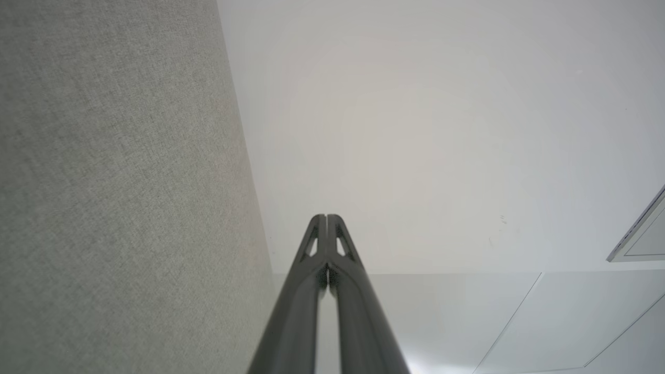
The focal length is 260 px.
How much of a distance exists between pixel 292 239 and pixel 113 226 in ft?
2.036

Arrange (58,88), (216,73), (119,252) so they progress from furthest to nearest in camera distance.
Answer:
(216,73) > (119,252) > (58,88)

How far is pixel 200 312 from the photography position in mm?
250

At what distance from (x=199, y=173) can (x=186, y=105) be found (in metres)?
0.065

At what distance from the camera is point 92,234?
0.465 ft

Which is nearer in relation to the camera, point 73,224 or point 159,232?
point 73,224

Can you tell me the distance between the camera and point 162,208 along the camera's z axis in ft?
0.647

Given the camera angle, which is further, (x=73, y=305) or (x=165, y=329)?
(x=165, y=329)

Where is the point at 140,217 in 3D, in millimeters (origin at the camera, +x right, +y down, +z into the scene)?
(-134, 21, 175)

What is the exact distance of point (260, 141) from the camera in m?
0.589

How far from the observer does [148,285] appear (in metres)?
0.184

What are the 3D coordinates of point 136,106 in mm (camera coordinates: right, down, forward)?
(-136, -57, 172)

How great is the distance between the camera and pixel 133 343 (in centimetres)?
17.2

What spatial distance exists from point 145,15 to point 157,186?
128 mm

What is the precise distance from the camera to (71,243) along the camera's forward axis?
13.0cm

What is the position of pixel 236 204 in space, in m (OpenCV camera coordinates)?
(-0.128, 0.023, 0.343)

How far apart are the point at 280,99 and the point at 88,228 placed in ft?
1.452

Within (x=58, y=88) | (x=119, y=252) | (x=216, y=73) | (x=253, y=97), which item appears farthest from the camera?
(x=253, y=97)

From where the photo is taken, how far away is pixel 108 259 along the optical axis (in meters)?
0.152

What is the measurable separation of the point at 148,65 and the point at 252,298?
0.350 metres

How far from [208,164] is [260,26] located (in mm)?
332

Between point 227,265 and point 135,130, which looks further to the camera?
point 227,265

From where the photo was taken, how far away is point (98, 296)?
14.5cm
